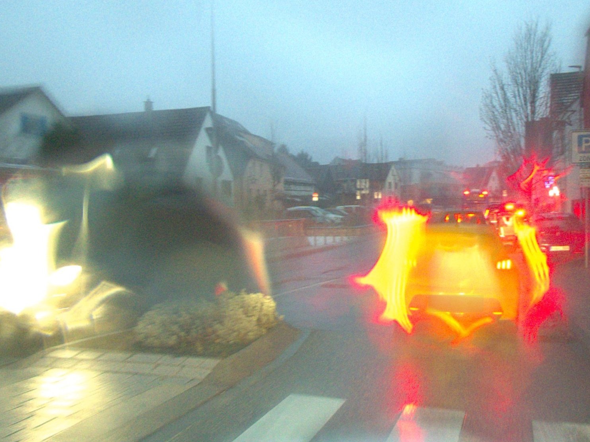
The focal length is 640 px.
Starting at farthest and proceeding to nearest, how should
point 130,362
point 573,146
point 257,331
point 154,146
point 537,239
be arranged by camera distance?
point 154,146
point 537,239
point 573,146
point 257,331
point 130,362

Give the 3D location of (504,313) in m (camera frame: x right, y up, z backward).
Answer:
(2.66, -1.12, -8.07)

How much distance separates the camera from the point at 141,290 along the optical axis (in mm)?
7848

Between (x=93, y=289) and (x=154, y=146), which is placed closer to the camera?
(x=93, y=289)

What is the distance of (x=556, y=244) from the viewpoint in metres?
18.2

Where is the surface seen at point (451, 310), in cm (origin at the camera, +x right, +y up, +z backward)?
(201, -110, -817)

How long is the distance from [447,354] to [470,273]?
1232mm

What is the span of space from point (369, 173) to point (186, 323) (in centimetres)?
3521

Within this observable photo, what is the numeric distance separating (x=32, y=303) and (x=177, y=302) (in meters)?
2.29

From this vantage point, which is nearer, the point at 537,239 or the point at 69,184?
the point at 537,239

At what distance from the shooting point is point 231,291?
8389mm

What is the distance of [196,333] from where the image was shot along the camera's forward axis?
7.62 m

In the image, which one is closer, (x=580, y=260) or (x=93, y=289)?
(x=93, y=289)

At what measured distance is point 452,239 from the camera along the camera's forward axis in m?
8.54

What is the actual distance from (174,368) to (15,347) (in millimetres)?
3341

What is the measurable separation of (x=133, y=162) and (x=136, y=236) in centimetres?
4110

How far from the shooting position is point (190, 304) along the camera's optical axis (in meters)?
7.70

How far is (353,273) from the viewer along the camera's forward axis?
16.2 m

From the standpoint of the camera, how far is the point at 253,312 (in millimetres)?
7904

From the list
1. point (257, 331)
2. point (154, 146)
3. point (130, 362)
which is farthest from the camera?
point (154, 146)

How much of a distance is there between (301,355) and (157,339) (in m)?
1.66

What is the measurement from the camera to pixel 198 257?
833 centimetres

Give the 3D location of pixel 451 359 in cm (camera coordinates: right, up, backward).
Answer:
(197, -167, -805)
